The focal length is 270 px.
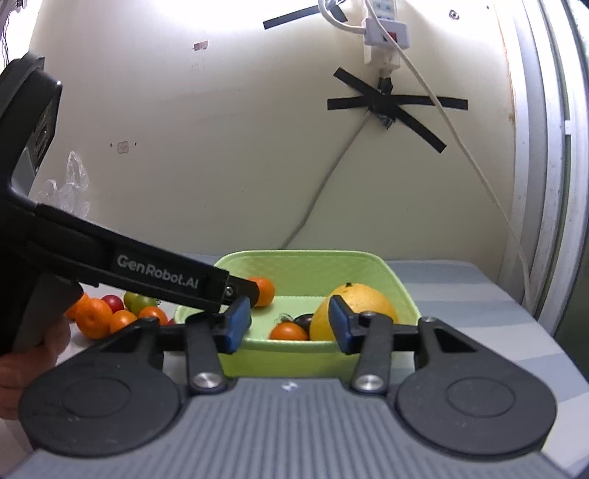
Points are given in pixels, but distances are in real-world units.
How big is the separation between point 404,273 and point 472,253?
0.534ft

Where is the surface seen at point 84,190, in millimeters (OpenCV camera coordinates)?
(-493, -114, 519)

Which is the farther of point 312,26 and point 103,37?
point 103,37

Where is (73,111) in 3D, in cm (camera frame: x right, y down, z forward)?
(-55.4, -32.5, 48.3)

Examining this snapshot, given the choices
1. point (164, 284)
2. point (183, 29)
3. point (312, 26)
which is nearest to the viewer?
point (164, 284)

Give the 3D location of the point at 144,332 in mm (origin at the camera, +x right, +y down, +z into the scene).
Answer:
(-47, 31, 77)

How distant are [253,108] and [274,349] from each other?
390 millimetres

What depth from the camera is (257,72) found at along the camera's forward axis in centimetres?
39.8

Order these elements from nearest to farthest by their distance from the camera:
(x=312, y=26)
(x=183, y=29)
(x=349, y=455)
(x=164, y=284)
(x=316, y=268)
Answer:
(x=349, y=455), (x=164, y=284), (x=316, y=268), (x=312, y=26), (x=183, y=29)

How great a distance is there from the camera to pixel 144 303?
10.02 inches

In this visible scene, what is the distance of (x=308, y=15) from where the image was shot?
349 millimetres

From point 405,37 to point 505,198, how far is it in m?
0.317

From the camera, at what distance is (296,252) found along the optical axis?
31.7 centimetres

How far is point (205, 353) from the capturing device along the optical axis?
0.227 ft

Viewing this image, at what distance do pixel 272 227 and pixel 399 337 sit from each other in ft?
1.287

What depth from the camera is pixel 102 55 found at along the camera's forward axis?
16.88 inches

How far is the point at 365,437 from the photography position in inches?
1.57

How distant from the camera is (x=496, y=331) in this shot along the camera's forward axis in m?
0.210

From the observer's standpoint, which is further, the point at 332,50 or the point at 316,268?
the point at 332,50

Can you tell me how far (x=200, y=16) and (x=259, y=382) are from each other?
58.1cm

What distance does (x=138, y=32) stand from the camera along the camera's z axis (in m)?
0.402

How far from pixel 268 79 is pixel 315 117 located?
4.07 inches

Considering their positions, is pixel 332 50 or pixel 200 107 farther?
pixel 200 107
